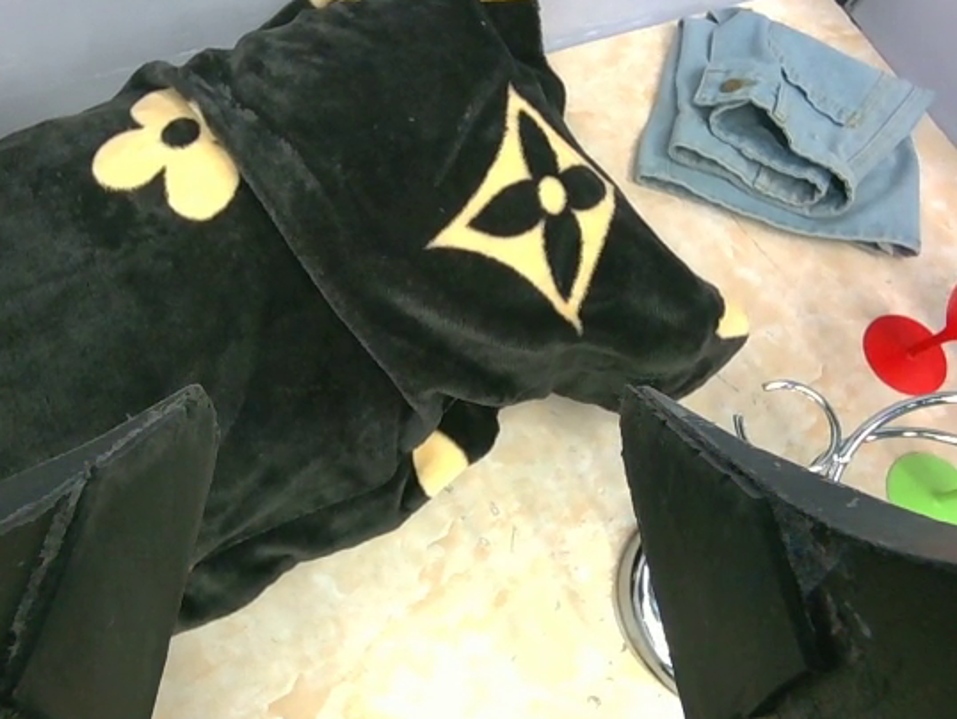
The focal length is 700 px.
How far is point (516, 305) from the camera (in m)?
0.400
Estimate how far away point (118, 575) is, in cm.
10.1
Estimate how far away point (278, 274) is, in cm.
36.2
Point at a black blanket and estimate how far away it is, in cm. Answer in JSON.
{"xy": [340, 221], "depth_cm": 37.1}
